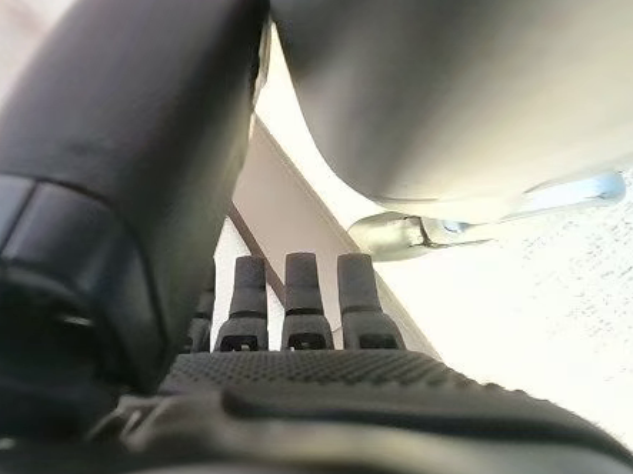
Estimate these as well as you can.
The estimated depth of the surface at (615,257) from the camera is 631 mm.
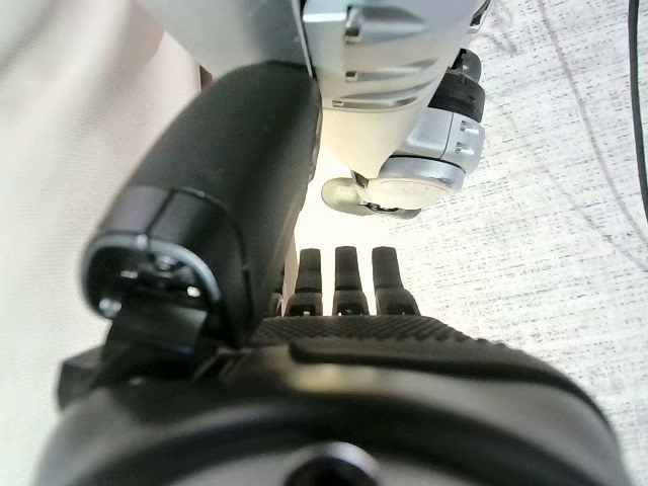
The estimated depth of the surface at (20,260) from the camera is 279 mm.
